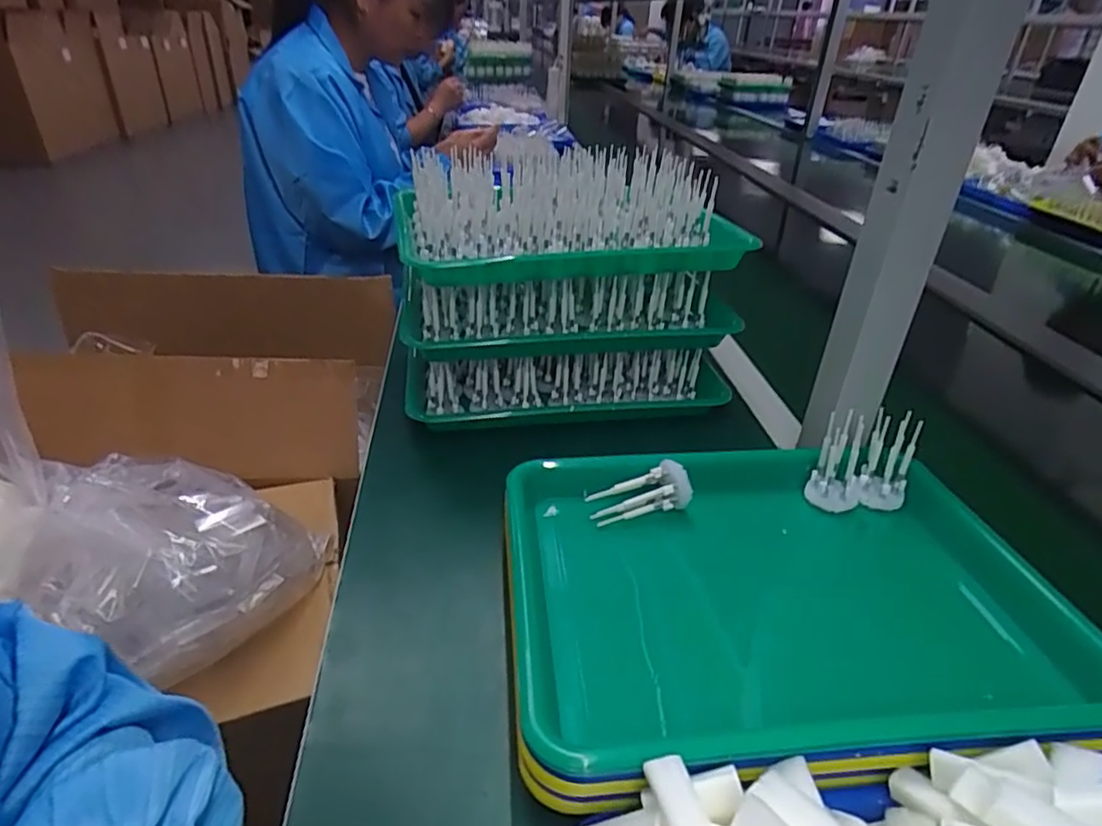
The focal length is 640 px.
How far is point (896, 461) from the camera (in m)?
0.48
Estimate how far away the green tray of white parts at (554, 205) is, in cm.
63.0
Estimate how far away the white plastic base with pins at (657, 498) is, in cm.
48.3
